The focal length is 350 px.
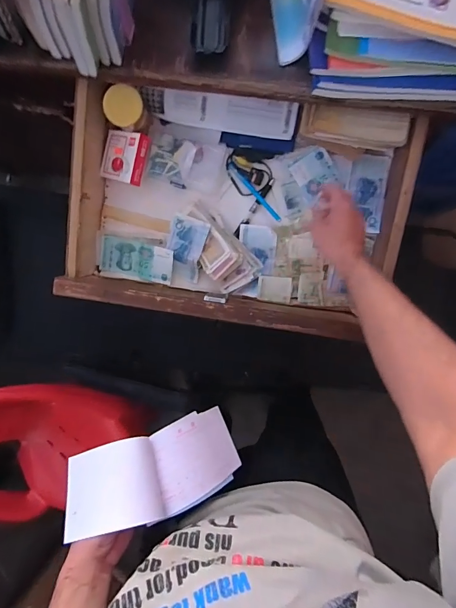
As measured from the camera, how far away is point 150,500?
17.63 inches

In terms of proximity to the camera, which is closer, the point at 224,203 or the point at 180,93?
the point at 180,93

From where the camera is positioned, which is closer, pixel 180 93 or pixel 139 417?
pixel 180 93

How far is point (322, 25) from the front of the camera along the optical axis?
1.468 ft

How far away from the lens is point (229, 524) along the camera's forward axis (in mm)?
373

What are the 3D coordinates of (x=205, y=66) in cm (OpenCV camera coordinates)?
(-3.2, -34.2, 50.8)

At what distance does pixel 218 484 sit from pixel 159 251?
0.42 metres

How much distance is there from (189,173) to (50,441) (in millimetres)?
960

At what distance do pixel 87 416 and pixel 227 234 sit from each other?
0.81 metres

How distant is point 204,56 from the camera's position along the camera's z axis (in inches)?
19.86

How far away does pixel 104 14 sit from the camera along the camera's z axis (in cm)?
40.8

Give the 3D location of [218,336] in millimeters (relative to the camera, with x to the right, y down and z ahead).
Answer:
(-41, 133, 1457)

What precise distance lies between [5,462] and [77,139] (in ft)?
3.43

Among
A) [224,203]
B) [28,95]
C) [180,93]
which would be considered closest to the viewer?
[180,93]

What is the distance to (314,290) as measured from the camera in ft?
2.26

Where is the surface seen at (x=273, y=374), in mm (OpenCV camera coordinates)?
(179, 278, 1393)

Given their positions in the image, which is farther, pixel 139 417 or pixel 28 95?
pixel 139 417

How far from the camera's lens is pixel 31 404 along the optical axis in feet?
3.38

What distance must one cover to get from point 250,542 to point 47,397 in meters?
0.92

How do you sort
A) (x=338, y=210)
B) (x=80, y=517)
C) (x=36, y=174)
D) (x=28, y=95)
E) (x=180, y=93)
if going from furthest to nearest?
(x=36, y=174) → (x=28, y=95) → (x=180, y=93) → (x=338, y=210) → (x=80, y=517)

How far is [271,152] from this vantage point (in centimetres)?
64.7

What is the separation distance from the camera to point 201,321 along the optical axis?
1.47m

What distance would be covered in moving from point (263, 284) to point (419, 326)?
352 millimetres
